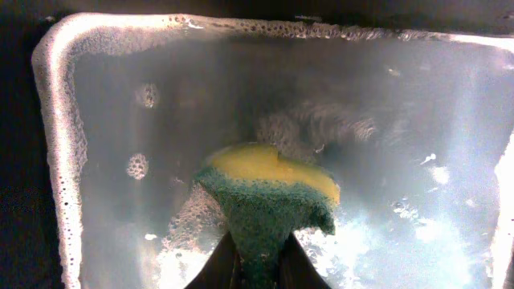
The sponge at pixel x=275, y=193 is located 24 millimeters from the end effector's fingertips.
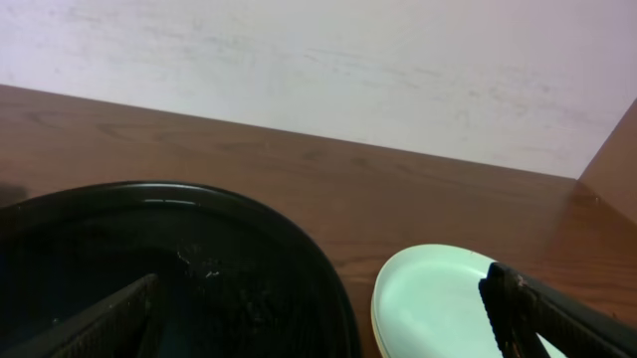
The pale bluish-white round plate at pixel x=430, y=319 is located 244 millimeters from the end effector's fingertips.
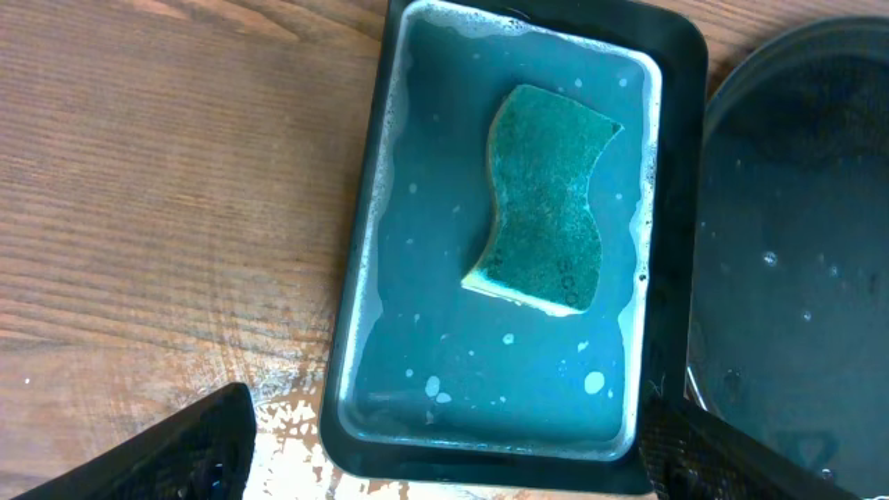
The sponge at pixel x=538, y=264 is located 157 millimeters from the end effector's fingertips.
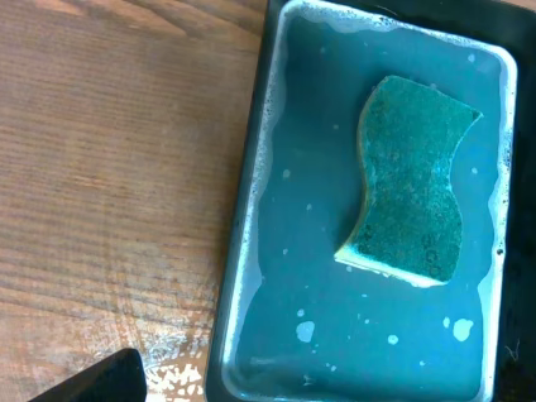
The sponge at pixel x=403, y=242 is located 156 millimeters from the end effector's fingertips.
